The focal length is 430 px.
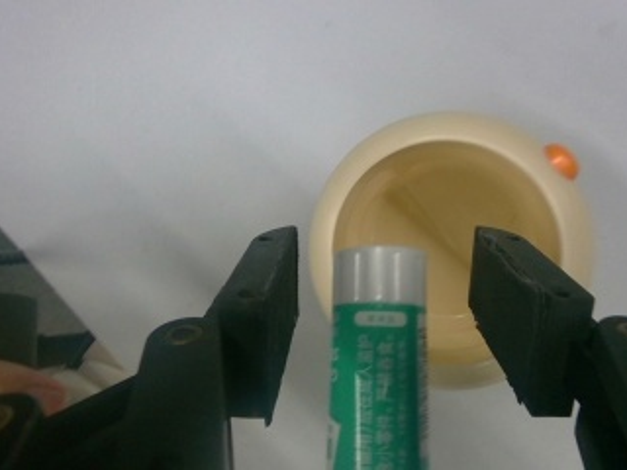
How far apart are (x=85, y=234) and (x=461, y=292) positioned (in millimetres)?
261

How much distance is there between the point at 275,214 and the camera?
26.9 cm

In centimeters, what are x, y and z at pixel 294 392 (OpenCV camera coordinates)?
(-1.1, 9.8, 26.4)

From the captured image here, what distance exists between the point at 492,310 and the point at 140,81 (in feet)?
0.96

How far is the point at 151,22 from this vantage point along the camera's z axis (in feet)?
0.98

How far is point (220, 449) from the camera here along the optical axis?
2.03 inches

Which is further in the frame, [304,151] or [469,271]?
[304,151]

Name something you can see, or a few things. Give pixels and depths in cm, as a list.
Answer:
- cream cup (561,196): 13.1 cm

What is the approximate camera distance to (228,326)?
77mm

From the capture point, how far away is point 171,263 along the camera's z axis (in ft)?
0.96

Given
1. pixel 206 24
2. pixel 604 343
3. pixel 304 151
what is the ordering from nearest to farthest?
pixel 604 343 < pixel 304 151 < pixel 206 24

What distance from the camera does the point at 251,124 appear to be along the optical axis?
275mm

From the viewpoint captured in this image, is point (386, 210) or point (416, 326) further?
point (386, 210)

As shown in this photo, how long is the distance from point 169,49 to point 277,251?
253mm

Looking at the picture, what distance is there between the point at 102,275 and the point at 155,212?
0.203 feet

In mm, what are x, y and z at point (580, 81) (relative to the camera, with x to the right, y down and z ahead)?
(141, -81, 213)

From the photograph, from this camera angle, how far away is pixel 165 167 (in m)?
0.29

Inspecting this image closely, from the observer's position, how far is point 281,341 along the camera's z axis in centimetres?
8.7
